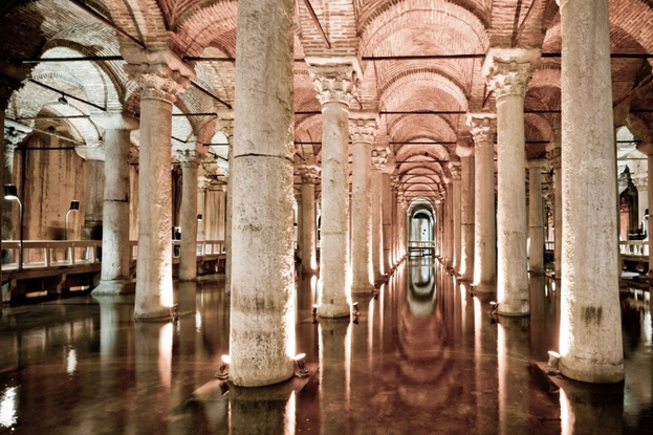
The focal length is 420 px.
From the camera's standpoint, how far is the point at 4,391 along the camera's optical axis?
4.34 meters

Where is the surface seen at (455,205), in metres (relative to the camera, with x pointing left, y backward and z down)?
(-6.01, -19.19, -0.53)

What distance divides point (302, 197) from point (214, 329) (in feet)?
41.5

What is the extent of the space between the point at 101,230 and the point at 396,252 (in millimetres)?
16624

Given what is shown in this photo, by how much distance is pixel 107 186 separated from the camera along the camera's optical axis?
11.1 metres

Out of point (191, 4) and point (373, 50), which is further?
point (373, 50)

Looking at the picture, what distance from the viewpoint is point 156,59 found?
8029mm

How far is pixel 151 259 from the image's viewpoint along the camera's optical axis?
7.79 meters

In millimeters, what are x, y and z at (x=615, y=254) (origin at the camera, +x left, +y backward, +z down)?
(-2916, -4074, 370)

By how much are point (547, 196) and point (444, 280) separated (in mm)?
21923

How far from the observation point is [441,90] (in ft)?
49.0

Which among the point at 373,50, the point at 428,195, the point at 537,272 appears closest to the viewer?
the point at 373,50

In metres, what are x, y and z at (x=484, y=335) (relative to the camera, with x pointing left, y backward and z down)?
(-2.49, -6.43, 1.86)

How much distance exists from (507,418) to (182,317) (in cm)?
669

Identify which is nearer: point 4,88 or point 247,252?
point 247,252

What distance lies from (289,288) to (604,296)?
3166 millimetres

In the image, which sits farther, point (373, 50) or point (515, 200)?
point (373, 50)

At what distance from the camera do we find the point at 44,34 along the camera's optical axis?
9.47 m

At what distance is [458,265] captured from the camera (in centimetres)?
1855

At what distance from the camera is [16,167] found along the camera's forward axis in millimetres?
17275

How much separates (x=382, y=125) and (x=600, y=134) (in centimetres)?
1059

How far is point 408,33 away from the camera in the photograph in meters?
10.8

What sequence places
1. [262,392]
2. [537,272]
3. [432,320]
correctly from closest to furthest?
[262,392], [432,320], [537,272]
